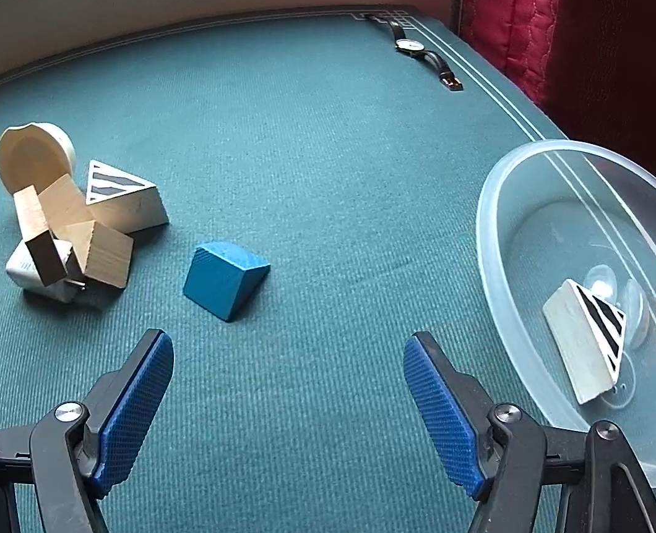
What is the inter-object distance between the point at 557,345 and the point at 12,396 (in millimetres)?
283

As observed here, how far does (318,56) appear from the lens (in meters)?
0.334

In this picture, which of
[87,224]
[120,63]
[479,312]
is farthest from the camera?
[120,63]

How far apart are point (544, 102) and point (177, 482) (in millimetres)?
433

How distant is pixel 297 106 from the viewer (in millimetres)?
279

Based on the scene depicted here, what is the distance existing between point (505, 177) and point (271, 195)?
0.452ft

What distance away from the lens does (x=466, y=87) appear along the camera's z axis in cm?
31.5

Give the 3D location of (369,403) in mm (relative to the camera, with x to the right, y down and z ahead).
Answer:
(19, 59, 158)

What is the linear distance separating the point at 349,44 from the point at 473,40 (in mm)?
171

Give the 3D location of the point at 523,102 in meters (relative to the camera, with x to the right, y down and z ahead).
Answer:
(0.193, -0.151, 0.310)

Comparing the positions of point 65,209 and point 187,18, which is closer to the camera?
point 65,209

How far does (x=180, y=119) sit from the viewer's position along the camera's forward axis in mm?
267

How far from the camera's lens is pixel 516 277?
19.8cm

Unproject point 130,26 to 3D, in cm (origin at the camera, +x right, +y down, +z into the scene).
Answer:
(-25.2, -31.1, 37.6)

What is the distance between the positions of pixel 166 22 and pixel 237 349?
44.8 cm

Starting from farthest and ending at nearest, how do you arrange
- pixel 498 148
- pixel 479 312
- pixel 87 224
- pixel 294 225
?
pixel 498 148 → pixel 294 225 → pixel 479 312 → pixel 87 224

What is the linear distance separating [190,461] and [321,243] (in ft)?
0.418

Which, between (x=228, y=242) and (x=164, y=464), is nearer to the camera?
(x=164, y=464)

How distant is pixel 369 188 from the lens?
0.229m

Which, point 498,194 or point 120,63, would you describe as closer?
point 498,194

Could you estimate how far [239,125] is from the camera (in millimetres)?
263

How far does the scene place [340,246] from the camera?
0.204 meters

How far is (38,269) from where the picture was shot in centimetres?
13.8
